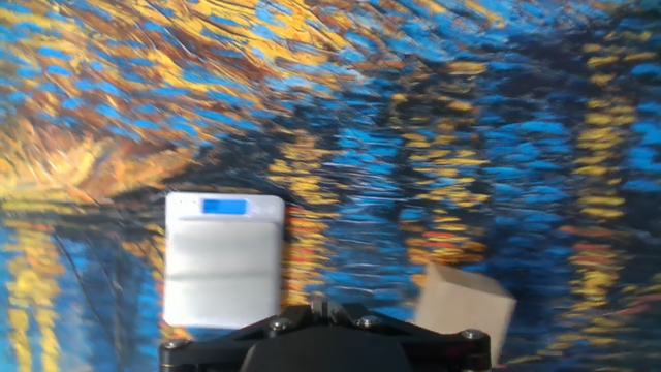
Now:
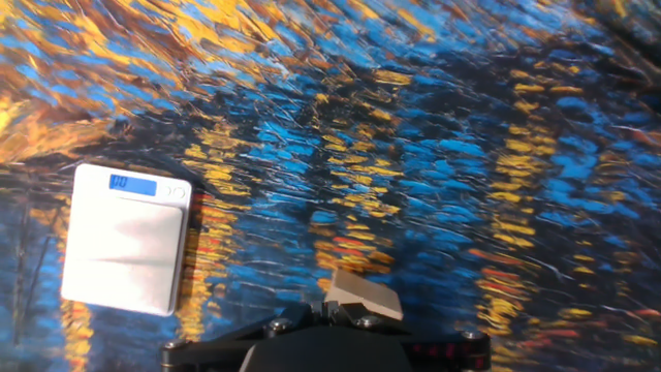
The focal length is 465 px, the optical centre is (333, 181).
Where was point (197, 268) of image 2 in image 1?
[293, 278]
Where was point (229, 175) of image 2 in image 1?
[316, 185]
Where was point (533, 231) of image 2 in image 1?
[622, 201]
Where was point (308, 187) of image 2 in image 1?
[395, 187]
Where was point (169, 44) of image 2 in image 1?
[244, 67]
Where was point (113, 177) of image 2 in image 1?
[204, 201]
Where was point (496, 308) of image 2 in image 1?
[591, 281]
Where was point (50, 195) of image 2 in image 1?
[141, 227]
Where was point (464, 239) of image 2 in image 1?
[554, 217]
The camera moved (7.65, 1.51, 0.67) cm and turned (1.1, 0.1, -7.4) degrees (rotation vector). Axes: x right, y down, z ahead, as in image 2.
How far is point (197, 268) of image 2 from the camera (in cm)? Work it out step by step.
In image 1: (293, 278)
Lens distortion: small
Corrected for the turn = (293, 278) rotated by (-1.1, -0.1, 7.4) degrees = (279, 281)
Disparity in x = 279 − 197 = 82 px
Pixels from centre = 279 − 333 = -54 px
Depth = (focal length × move right − pixels from centre × move ahead) / disparity = (465 × 7.65 − (-54) × 0.67) / 82 = (3557.25 − (-36.18)) / 82 = 3593.43 / 82 = 43.8 cm
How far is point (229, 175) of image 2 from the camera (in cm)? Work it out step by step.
In image 1: (316, 185)
Lens distortion: small
Corrected for the turn = (316, 185) rotated by (-1.1, -0.1, 7.4) degrees = (314, 192)
Disparity in x = 314 − 229 = 85 px
Pixels from centre = 314 − 333 = -19 px
Depth = (focal length × move right − pixels from centre × move ahead) / disparity = (465 × 7.65 − (-19) × 0.67) / 85 = (3557.25 − (-12.73)) / 85 = 3569.98 / 85 = 42.0 cm
